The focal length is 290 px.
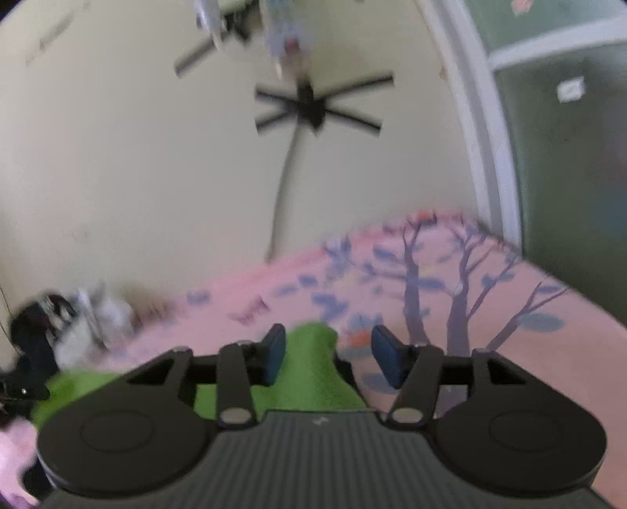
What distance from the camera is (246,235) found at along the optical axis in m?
0.480

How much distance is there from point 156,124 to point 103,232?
0.239 meters

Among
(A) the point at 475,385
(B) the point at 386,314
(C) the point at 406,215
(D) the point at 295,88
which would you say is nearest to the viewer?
(A) the point at 475,385

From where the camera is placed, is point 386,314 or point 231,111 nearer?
point 386,314

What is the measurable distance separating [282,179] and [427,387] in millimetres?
426

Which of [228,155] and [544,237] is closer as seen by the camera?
[544,237]

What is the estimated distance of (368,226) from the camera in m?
0.482

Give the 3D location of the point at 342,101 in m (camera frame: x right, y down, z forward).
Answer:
(0.032, -0.250, 0.410)

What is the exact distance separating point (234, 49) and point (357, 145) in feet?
0.865

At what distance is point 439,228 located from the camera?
1.438ft

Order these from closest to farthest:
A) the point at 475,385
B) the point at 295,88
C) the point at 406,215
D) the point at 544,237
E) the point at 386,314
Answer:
the point at 475,385 < the point at 386,314 < the point at 544,237 < the point at 295,88 < the point at 406,215

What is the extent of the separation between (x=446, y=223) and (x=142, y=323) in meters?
0.588

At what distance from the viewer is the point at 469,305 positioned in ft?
0.828

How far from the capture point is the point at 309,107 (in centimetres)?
40.6

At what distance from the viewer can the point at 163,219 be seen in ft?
1.509

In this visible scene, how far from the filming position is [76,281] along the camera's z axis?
1.594ft

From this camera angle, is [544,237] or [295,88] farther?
[295,88]

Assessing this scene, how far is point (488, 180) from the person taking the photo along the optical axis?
41.4 centimetres

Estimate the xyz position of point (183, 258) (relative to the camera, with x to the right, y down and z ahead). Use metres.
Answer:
(-0.253, -0.002, 0.489)

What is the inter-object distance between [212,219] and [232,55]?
28.4 cm

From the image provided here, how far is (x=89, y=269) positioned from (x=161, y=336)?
0.276 meters

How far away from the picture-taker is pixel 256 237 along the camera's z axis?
0.482 m

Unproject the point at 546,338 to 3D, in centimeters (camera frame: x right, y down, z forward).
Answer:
(17.8, 6.3, 17.5)
